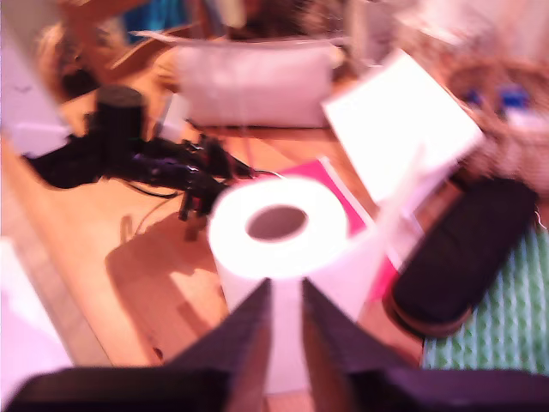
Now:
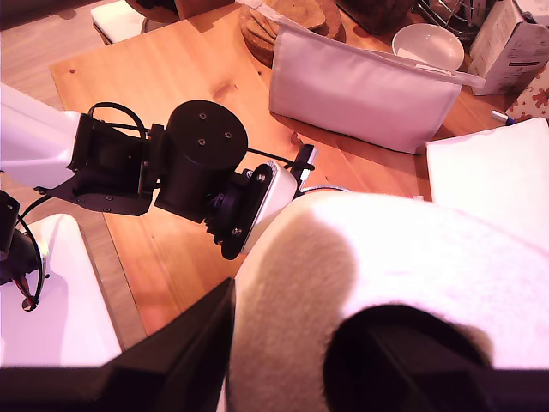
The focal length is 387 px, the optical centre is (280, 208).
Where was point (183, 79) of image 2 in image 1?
hidden
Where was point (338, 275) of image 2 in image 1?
moved
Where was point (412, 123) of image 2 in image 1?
[307, 91]
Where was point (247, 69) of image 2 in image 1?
hidden
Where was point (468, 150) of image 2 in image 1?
[358, 96]
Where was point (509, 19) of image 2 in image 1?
[360, 5]
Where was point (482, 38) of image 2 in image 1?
[352, 35]
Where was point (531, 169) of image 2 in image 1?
[408, 86]
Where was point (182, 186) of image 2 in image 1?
moved
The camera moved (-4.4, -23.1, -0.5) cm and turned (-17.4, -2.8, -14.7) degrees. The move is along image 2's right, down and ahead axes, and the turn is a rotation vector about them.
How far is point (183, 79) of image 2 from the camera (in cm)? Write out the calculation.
In image 1: hidden, so can't triangulate
Estimated depth ≈ 68.2 cm
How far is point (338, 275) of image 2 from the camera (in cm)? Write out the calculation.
In image 1: it moved, so can't triangulate
Estimated depth ≈ 9.1 cm
